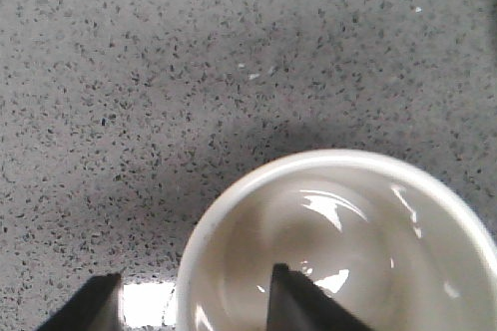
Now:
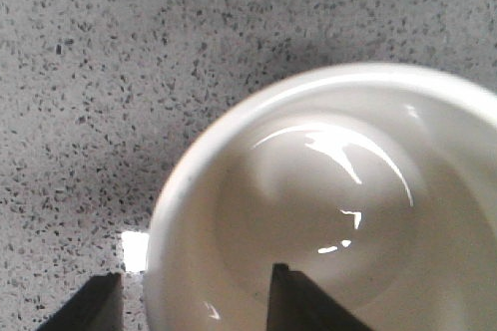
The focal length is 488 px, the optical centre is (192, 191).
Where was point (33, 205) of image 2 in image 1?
[72, 247]
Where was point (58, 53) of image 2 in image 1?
[102, 125]
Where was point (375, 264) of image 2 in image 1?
[358, 306]
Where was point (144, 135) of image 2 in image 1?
[168, 191]
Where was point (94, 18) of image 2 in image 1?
[133, 99]
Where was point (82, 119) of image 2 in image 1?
[118, 177]
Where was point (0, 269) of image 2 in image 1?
[40, 301]
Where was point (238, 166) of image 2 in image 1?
[245, 219]
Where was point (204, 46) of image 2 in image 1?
[219, 123]
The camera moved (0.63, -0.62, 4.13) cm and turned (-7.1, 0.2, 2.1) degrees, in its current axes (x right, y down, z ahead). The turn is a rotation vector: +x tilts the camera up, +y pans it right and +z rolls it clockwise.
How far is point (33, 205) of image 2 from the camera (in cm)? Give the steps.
Match in image 1: (72, 247)
Lens distortion: small
Corrected for the turn = (72, 247) rotated by (7.1, -0.2, -2.1) degrees = (72, 191)
Disparity in x = 72 - 33 = 39 px
Pixels from centre = 72 - 192 = -120 px
Depth = (focal length * move right - pixels from centre * move ahead) / disparity = (488 * 0.63 - (-120) * 4.13) / 39 = (307.44 - (-495.6)) / 39 = 803.04 / 39 = 20.6 cm
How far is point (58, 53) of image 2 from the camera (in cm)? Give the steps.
Match in image 1: (102, 125)
Lens distortion: small
Corrected for the turn = (102, 125) rotated by (7.1, -0.2, -2.1) degrees = (94, 65)
Disparity in x = 94 - 58 = 36 px
Pixels from centre = 94 - 192 = -98 px
Depth = (focal length * move right - pixels from centre * move ahead) / disparity = (488 * 0.63 - (-98) * 4.13) / 36 = (307.44 - (-404.74)) / 36 = 712.18 / 36 = 19.8 cm
